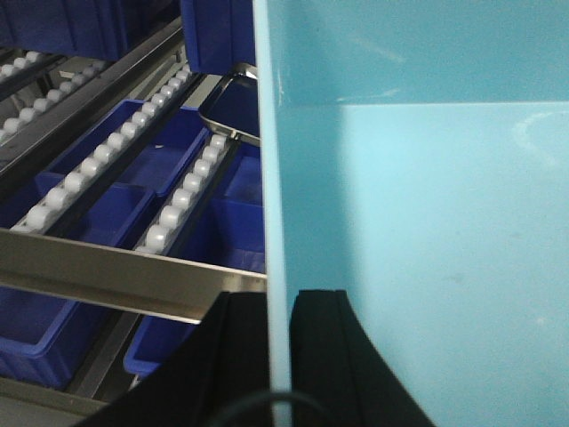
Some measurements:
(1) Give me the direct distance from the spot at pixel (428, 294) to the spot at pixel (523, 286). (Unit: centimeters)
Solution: Approximately 4.4cm
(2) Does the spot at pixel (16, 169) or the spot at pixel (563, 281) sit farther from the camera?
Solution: The spot at pixel (16, 169)
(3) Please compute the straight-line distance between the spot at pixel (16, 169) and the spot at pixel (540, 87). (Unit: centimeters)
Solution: Approximately 51.9cm
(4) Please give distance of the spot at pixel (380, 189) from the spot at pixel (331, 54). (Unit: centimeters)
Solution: Approximately 6.9cm
